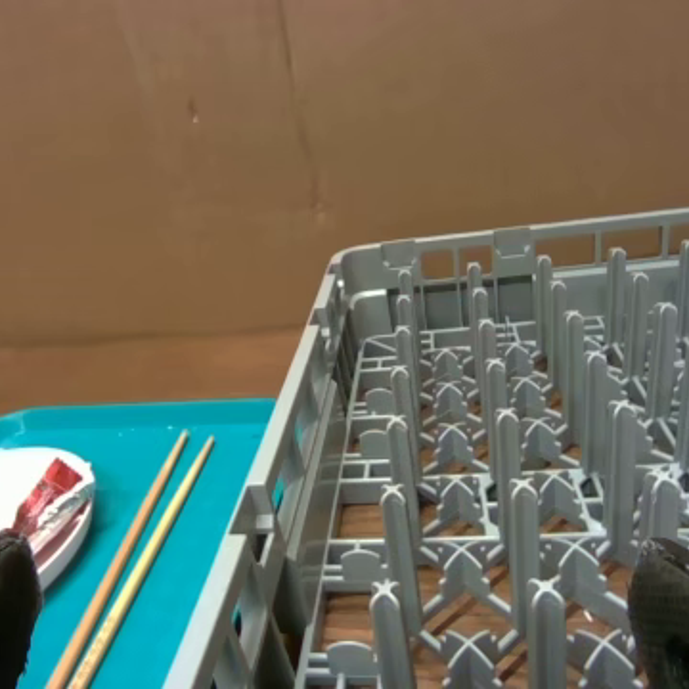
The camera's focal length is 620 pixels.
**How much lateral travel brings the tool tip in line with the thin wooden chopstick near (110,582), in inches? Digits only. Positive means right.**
-5.0

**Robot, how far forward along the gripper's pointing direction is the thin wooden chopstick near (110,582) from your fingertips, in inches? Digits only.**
7.5

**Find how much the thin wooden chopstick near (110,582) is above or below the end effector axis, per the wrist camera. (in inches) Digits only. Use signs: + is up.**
-7.9

